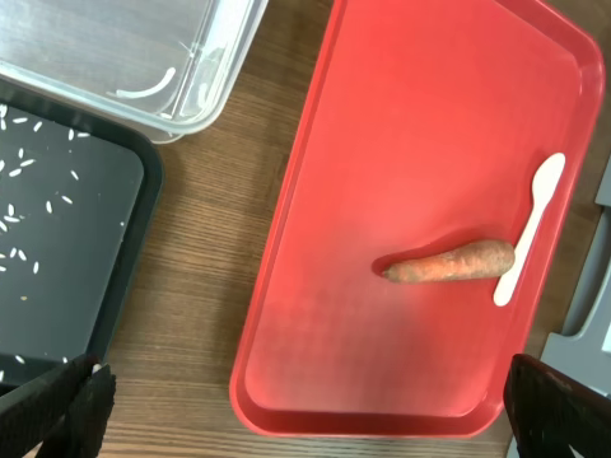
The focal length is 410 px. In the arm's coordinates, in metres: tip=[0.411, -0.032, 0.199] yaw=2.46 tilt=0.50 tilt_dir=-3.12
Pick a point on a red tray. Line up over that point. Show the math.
Red tray: pixel (456, 93)
Spot straight below the gripper: (191, 238)
Error right in the picture ~ 0.220 m
Error up in the picture ~ 0.116 m
Picture right, in the arm's axes = (cos(yaw), sin(yaw)) = (cos(2.46), sin(2.46)) = (-0.777, 0.630)
Picture up, in the arm's axes = (-sin(yaw), cos(yaw)) = (-0.630, -0.777)
Move = error right * picture right + error up * picture up = 0.220 * (-0.777, 0.630) + 0.116 * (-0.630, -0.777) = (-0.244, 0.048) m
Target = tip + move = (0.411, -0.032) + (-0.244, 0.048) = (0.167, 0.016) m
Length of the move = sqrt((-0.244)**2 + 0.048**2) = 0.249 m
Lined up to begin with (within 0.02 m)? 0.249 >= 0.02, so no
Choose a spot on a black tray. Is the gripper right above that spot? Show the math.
Black tray: pixel (77, 297)
Spot straight below the gripper: (191, 238)
Error right in the picture ~ -0.072 m
Error up in the picture ~ -0.033 m
Picture right, in the arm's axes = (cos(yaw), sin(yaw)) = (cos(2.46), sin(2.46)) = (-0.777, 0.630)
Picture up, in the arm's axes = (-sin(yaw), cos(yaw)) = (-0.630, -0.777)
Move = error right * picture right + error up * picture up = -0.072 * (-0.777, 0.630) + (-0.033) * (-0.630, -0.777) = (0.077, -0.020) m
Target = tip + move = (0.411, -0.032) + (0.077, -0.020) = (0.488, -0.052) m
Length of the move = sqrt(0.077**2 + (-0.020)**2) = 0.080 m
Lined up (within 0.02 m)? 0.080 >= 0.02, so no
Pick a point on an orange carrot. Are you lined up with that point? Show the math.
Orange carrot: pixel (481, 260)
Spot straight below the gripper: (191, 238)
Error right in the picture ~ 0.238 m
Error up in the picture ~ -0.026 m
Picture right, in the arm's axes = (cos(yaw), sin(yaw)) = (cos(2.46), sin(2.46)) = (-0.777, 0.630)
Picture up, in the arm's axes = (-sin(yaw), cos(yaw)) = (-0.630, -0.777)
Move = error right * picture right + error up * picture up = 0.238 * (-0.777, 0.630) + (-0.026) * (-0.630, -0.777) = (-0.169, 0.170) m
Target = tip + move = (0.411, -0.032) + (-0.169, 0.170) = (0.242, 0.138) m
Length of the move = sqrt((-0.169)**2 + 0.170**2) = 0.240 m
Lined up (within 0.02 m)? 0.240 >= 0.02, so no
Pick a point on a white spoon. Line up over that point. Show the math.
White spoon: pixel (550, 172)
Spot straight below the gripper: (191, 238)
Error right in the picture ~ 0.335 m
Error up in the picture ~ 0.050 m
Picture right, in the arm's axes = (cos(yaw), sin(yaw)) = (cos(2.46), sin(2.46)) = (-0.777, 0.630)
Picture up, in the arm's axes = (-sin(yaw), cos(yaw)) = (-0.630, -0.777)
Move = error right * picture right + error up * picture up = 0.335 * (-0.777, 0.630) + 0.050 * (-0.630, -0.777) = (-0.292, 0.172) m
Target = tip + move = (0.411, -0.032) + (-0.292, 0.172) = (0.119, 0.140) m
Length of the move = sqrt((-0.292)**2 + 0.172**2) = 0.339 m
Lined up to begin with (within 0.02 m)? 0.339 >= 0.02, so no
